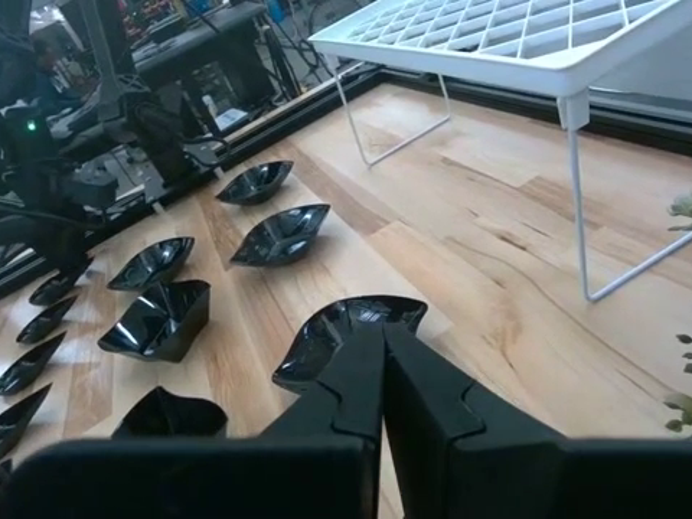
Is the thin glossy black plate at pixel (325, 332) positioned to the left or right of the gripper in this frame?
left
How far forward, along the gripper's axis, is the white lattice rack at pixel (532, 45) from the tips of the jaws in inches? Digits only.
7.2
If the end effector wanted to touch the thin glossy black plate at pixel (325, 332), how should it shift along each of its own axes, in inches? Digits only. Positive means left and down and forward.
(0.8, 4.1, 7.6)
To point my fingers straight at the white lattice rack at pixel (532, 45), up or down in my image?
up
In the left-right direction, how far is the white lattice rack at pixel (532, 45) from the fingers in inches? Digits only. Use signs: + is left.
-3.8
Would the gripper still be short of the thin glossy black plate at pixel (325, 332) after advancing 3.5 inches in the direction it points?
Yes
